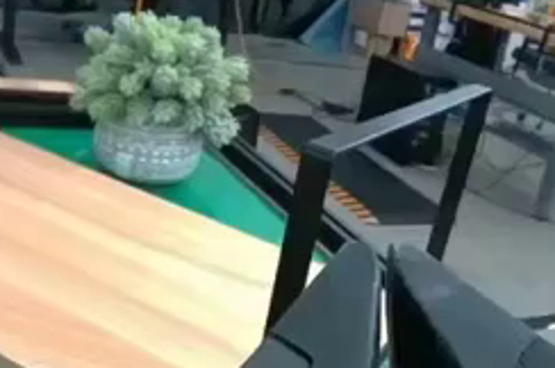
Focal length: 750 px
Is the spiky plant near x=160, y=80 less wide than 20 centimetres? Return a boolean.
True
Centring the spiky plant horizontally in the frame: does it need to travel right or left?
Right
